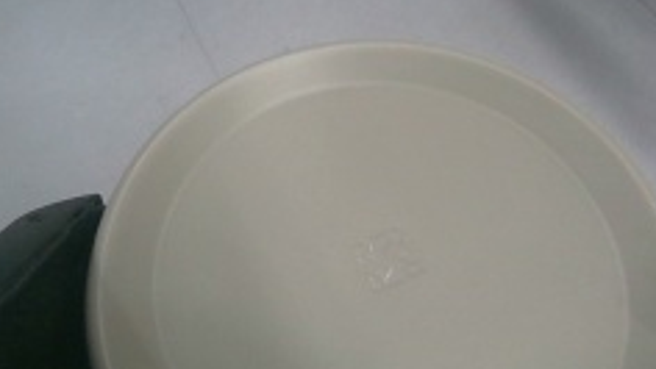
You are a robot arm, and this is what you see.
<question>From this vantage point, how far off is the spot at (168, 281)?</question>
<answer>3 inches</answer>
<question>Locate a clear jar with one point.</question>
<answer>clear jar not visible</answer>
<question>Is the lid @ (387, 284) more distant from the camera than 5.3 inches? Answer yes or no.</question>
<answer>no</answer>
